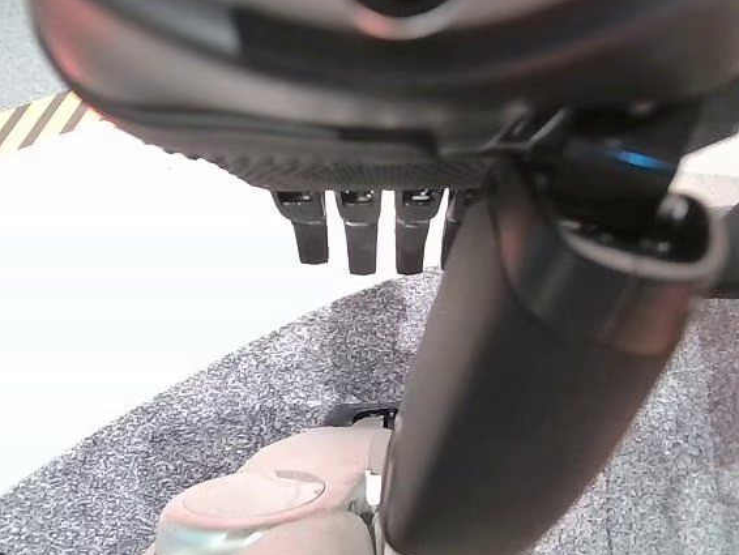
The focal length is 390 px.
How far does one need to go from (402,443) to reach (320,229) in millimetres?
88

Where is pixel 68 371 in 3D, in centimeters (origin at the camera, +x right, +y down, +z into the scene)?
(-36.9, 11.6, 50.9)

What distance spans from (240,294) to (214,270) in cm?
4.8

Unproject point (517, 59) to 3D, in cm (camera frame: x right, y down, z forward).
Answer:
(1.9, -2.7, 4.9)

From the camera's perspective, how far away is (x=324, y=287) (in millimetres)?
525

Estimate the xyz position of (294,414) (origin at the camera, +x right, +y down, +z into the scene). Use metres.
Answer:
(-0.092, 0.169, 0.491)

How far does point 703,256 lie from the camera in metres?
0.053

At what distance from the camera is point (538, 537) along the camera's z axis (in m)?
0.082

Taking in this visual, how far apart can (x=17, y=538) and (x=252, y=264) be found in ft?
1.291

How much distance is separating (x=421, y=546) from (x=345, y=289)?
436 millimetres

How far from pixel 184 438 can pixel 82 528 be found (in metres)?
0.133

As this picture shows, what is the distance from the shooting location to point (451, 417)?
7.4cm

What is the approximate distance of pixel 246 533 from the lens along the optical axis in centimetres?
15.4

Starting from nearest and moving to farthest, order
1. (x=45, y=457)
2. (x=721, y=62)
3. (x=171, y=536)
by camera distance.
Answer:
1. (x=721, y=62)
2. (x=171, y=536)
3. (x=45, y=457)

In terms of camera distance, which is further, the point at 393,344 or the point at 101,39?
the point at 393,344

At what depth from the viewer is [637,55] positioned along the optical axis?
0.048m

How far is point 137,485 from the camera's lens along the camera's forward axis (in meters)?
0.467

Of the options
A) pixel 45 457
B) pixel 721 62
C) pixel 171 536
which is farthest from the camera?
pixel 45 457

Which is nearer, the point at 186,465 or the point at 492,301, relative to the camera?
the point at 492,301

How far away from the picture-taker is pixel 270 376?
1.652 feet

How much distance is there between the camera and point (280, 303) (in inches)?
20.58

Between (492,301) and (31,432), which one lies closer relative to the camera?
(492,301)
